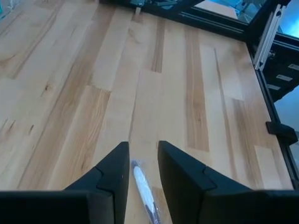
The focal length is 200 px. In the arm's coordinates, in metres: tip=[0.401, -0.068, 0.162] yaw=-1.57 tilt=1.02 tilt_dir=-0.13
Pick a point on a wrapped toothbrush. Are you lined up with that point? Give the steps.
Wrapped toothbrush: pixel (144, 186)
Spot straight below the gripper: (107, 214)
Error right in the image ≈ 0.045 m
Error up in the image ≈ 0.034 m
Image right, in the arm's axes = (cos(yaw), sin(yaw)) = (cos(-1.57), sin(-1.57)) = (0.001, -1.000)
Image up, in the arm's axes = (-sin(yaw), cos(yaw)) = (1.000, 0.001)
Move = error right × image right + error up × image up = 0.045 × (0.001, -1.000) + 0.034 × (1.000, 0.001) = (0.034, -0.045) m
New position = tip + move = (0.401, -0.068) + (0.034, -0.045) = (0.435, -0.113) m
Distance to move = √(0.034² + (-0.045)²) = 0.056 m
Lined up (within 0.02 m)? 0.056 ≥ 0.02, so no
